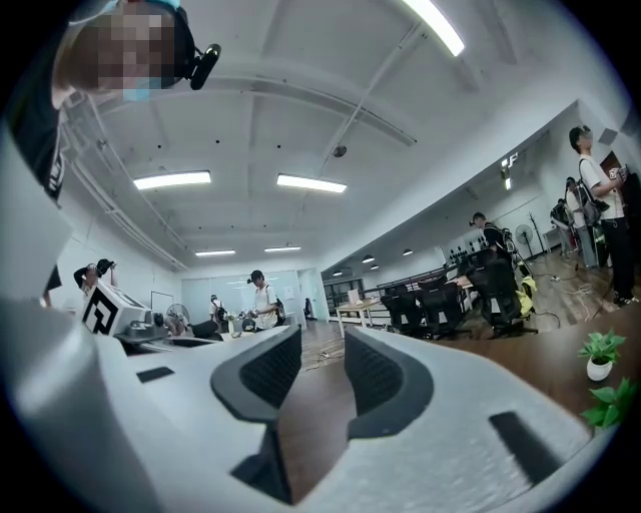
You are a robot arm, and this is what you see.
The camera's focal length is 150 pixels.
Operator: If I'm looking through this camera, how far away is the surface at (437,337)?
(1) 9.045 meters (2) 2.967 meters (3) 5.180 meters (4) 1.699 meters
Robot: (4) 1.699 meters
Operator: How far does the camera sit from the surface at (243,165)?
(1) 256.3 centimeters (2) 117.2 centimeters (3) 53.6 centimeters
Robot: (1) 256.3 centimeters
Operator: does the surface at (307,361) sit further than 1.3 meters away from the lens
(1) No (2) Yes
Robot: (2) Yes
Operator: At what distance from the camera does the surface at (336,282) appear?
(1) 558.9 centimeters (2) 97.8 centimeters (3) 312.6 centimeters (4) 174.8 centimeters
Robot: (1) 558.9 centimeters
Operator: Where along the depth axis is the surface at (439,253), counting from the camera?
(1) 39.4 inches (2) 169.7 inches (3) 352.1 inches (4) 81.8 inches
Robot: (2) 169.7 inches
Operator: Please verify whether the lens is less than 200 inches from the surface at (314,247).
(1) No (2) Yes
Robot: (1) No
